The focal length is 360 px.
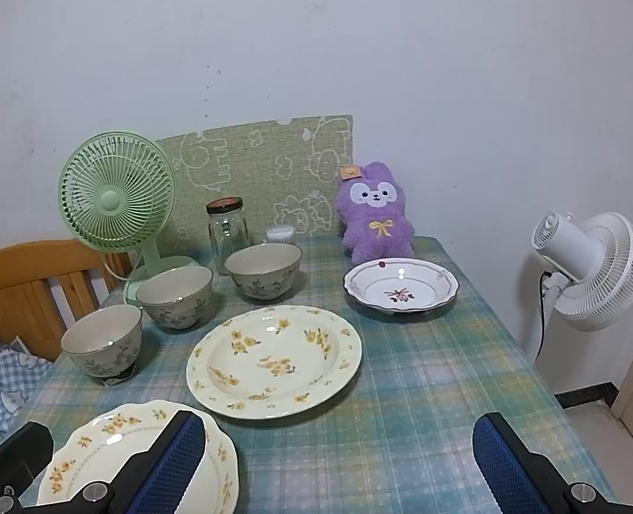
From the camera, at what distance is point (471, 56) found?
660mm

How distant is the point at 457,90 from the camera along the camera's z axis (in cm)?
69.1

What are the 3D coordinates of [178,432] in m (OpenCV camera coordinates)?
(-0.041, 0.049, 0.092)

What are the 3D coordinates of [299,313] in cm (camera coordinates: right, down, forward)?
(-2.3, 7.5, 48.5)

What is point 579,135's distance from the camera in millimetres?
709

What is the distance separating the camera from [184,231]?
2.657ft

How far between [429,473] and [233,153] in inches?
27.12

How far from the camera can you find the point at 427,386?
37.3 centimetres

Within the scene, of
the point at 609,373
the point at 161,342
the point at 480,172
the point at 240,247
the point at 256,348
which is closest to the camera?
the point at 256,348

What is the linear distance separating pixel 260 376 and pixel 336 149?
51.0cm

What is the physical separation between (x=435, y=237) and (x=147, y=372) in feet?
2.188

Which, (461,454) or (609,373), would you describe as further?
(609,373)

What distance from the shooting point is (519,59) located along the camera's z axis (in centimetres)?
65.2

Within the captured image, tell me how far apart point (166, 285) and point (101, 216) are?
0.543ft

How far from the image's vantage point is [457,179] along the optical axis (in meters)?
0.769

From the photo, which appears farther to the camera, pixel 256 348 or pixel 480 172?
pixel 480 172

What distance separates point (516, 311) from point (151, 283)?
2.968 ft

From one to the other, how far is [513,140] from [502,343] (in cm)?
53.5

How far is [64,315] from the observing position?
866 millimetres

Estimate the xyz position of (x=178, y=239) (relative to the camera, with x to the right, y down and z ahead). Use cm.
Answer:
(-32.2, -4.8, 81.6)

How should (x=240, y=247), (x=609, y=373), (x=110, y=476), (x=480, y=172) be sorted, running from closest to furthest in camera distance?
(x=110, y=476), (x=240, y=247), (x=480, y=172), (x=609, y=373)

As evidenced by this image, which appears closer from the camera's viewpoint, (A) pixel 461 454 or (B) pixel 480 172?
(A) pixel 461 454

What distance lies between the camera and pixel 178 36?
0.640m
